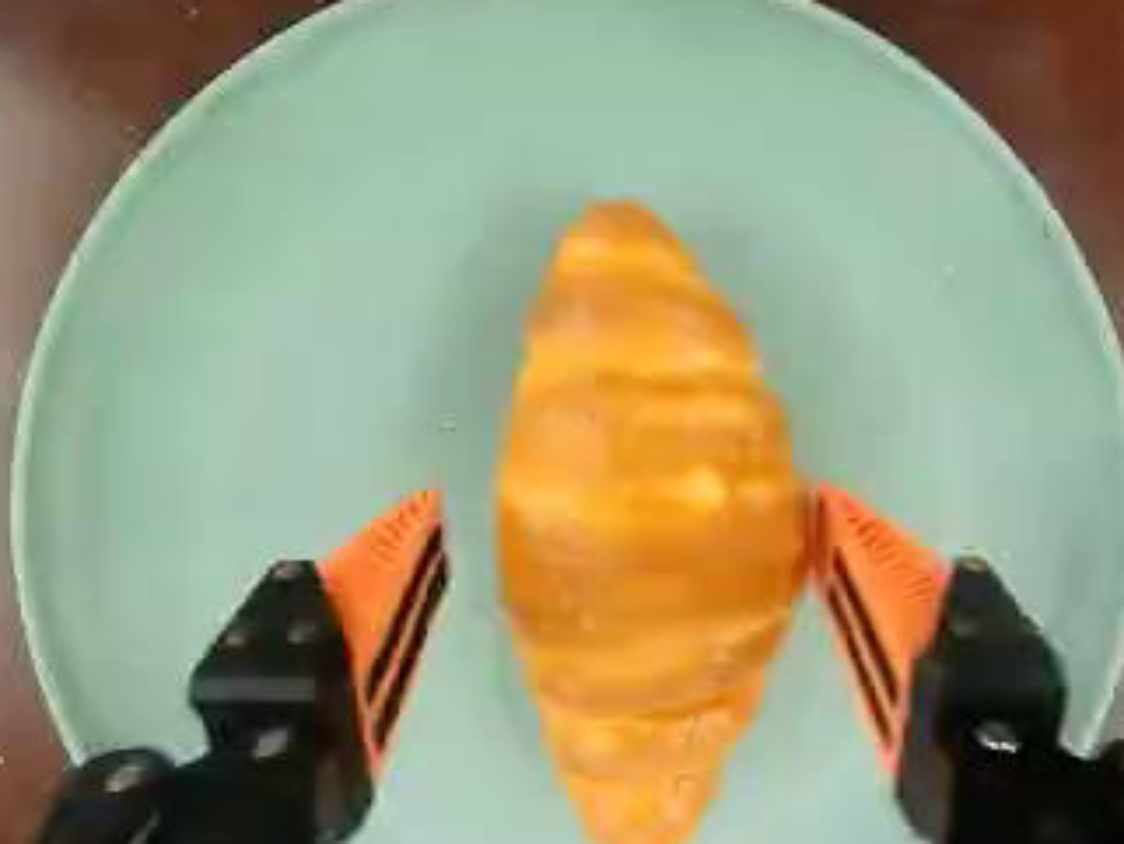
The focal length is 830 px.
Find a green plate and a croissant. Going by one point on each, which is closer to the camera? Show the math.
Green plate: pixel (288, 313), depth ≈ 18.9 cm
Croissant: pixel (653, 506), depth ≈ 15.7 cm
Compare the depths: 15.7 < 18.9
Answer: croissant
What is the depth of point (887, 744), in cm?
14.7
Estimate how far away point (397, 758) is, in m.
0.201
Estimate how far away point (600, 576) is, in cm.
15.8
